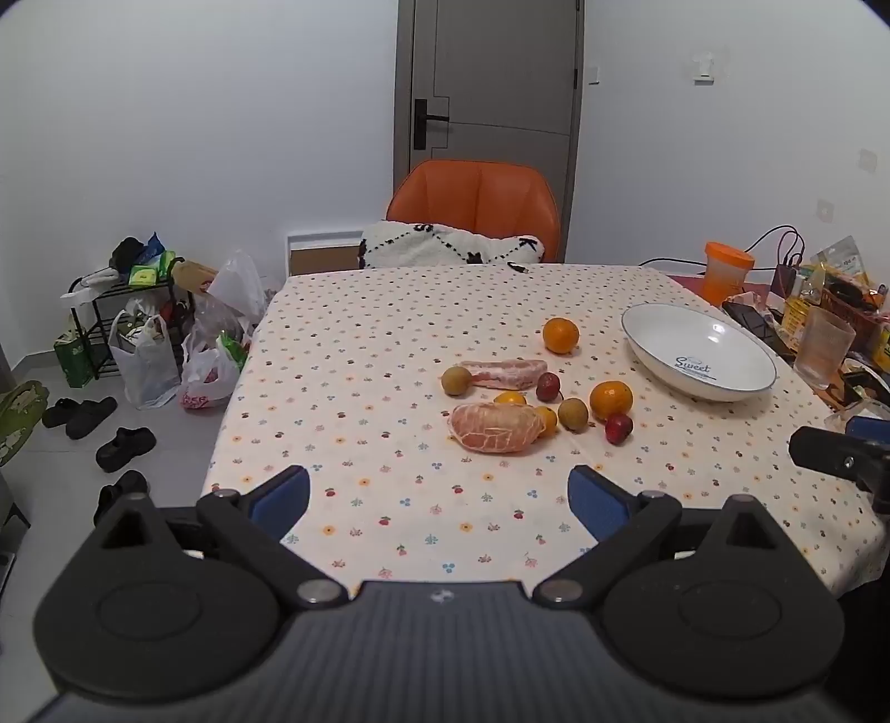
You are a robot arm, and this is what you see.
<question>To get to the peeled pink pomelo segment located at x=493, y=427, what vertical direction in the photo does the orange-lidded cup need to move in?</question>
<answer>down</answer>
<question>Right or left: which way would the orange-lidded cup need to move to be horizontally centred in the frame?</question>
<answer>left</answer>
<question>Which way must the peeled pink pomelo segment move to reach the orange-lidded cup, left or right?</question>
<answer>right</answer>
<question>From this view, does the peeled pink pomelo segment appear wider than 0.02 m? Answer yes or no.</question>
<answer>yes</answer>
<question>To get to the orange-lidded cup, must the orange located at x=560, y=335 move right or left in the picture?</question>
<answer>right</answer>
